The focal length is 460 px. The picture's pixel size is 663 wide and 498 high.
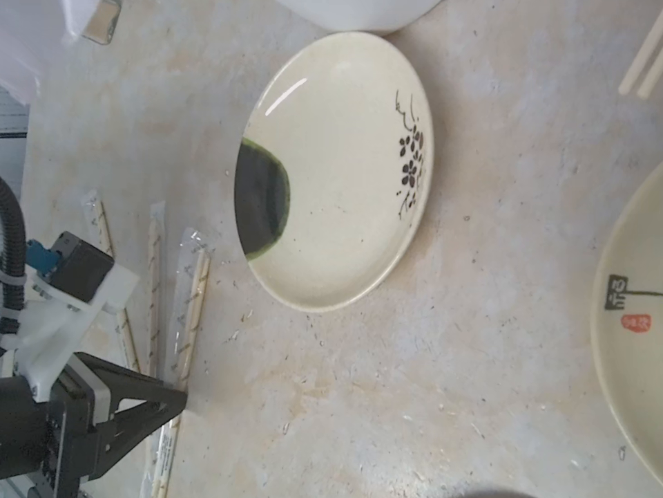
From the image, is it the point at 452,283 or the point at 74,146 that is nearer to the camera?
the point at 452,283

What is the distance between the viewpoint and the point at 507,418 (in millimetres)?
207

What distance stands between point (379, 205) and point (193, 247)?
0.180 metres

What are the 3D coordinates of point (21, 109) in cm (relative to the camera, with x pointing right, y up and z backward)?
(-40.2, 16.7, -65.0)

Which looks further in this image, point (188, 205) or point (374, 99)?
point (188, 205)

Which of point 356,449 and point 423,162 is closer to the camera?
point 423,162

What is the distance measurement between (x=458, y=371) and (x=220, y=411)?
191mm

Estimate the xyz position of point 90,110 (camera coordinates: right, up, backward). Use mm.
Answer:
(-249, 132, -513)

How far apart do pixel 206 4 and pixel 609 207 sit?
0.340m

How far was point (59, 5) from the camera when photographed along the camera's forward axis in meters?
0.142

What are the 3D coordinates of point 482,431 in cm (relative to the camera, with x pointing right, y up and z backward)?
(7.3, -8.2, -21.4)

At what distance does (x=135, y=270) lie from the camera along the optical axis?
0.431 metres

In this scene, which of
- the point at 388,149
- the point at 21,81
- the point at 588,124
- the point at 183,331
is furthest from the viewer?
the point at 183,331

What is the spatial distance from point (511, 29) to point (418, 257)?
11.2 centimetres

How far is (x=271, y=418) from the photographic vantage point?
0.305 meters

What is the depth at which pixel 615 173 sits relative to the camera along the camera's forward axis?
0.617 feet

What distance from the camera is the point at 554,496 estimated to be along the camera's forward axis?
0.190 metres

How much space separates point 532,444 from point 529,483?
0.016m

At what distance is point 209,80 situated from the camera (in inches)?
15.02

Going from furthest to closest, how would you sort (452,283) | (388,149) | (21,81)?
(388,149), (452,283), (21,81)

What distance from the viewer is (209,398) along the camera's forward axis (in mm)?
349

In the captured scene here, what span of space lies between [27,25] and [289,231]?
0.175m

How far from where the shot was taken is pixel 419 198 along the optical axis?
230mm
